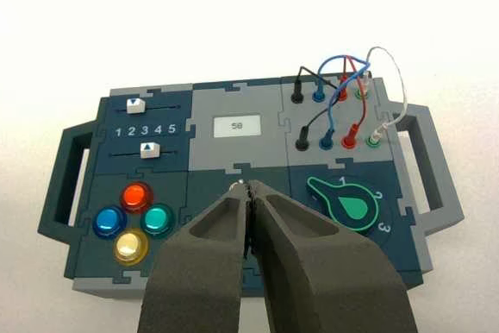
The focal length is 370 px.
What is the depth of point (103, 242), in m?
0.340
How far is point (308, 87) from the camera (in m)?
0.398
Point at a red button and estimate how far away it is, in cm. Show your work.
Location: (136, 197)
Edges: (121, 197), (152, 197)
Size in the image = 152 − 121 = 31 px
Physical size ≈ 3.0 cm
Depth = focal length × physical size / size in the image = 370 × 3.0 / 31 = 35.8 cm
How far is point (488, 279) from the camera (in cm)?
36.3
